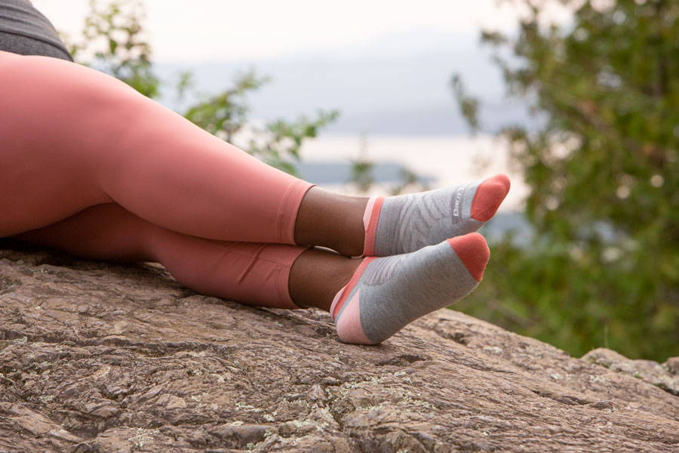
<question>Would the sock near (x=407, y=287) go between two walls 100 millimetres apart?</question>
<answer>yes</answer>
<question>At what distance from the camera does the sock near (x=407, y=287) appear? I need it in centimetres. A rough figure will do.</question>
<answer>142 centimetres</answer>
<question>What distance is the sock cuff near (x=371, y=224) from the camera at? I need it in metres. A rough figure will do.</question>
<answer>1.50 metres</answer>
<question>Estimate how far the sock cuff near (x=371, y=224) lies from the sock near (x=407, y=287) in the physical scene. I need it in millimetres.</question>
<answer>120 millimetres</answer>
